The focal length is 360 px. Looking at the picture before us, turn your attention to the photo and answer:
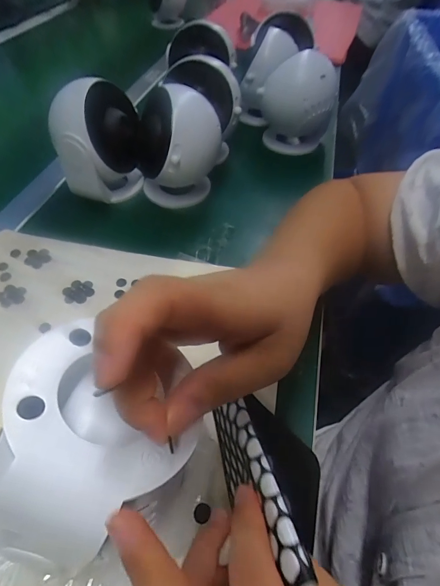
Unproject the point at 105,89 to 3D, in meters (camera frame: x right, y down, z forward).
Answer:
(-0.127, -0.227, 0.402)

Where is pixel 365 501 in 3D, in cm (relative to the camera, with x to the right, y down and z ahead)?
(12.0, 17.2, 29.6)

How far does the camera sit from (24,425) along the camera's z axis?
0.140m

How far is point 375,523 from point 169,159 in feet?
1.246

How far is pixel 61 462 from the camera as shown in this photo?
0.457 feet

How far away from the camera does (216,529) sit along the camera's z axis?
0.573 feet

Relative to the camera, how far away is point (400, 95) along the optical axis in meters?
0.554

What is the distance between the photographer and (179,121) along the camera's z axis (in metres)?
0.375

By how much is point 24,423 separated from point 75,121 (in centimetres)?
33.6

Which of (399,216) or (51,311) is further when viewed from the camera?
(51,311)

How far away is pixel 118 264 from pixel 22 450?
0.851ft

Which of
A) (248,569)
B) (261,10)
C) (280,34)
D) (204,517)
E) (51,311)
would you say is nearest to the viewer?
(248,569)

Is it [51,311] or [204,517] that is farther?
[51,311]

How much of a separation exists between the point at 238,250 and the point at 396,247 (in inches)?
6.98

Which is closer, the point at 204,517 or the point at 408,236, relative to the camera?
the point at 204,517

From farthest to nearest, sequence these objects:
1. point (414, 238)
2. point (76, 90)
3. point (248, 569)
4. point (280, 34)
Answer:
1. point (280, 34)
2. point (76, 90)
3. point (414, 238)
4. point (248, 569)

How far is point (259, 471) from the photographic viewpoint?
0.162 metres

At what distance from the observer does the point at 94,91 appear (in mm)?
384

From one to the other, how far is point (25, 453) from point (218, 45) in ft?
2.073

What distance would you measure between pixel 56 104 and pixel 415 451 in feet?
1.533

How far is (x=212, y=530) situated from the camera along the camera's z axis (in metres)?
0.174

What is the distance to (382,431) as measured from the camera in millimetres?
268

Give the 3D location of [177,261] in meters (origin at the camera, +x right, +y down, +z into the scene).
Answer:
(-0.046, -0.034, 0.384)
